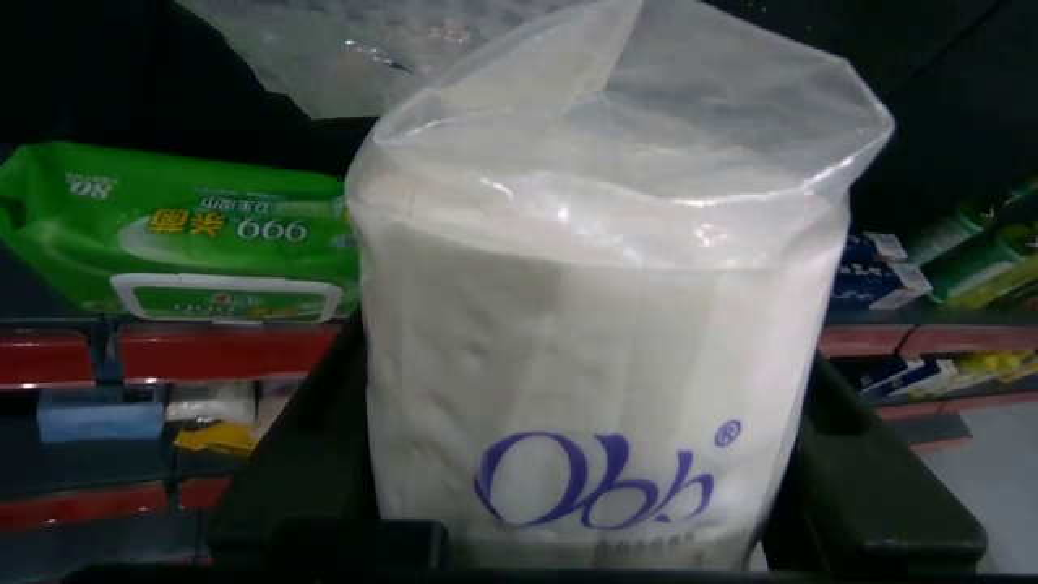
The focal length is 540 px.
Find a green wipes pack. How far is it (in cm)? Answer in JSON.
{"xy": [167, 237], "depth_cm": 27.3}
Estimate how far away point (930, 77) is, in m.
0.721
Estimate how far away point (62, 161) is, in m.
0.271
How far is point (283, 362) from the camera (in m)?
0.382
